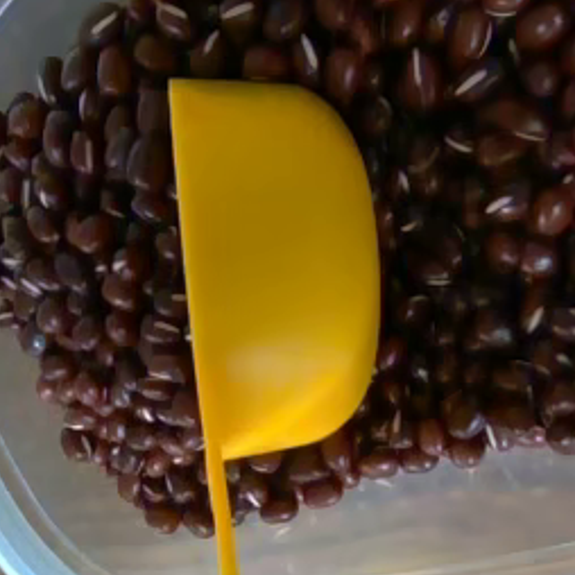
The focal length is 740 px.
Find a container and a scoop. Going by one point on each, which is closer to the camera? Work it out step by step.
Container: pixel (558, 526), depth ≈ 15.9 cm
Scoop: pixel (275, 200), depth ≈ 10.1 cm
Depths: 10.1 < 15.9
Closer to the camera: scoop
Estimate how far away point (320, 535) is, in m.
0.198
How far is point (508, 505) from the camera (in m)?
0.164
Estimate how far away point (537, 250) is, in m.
0.106
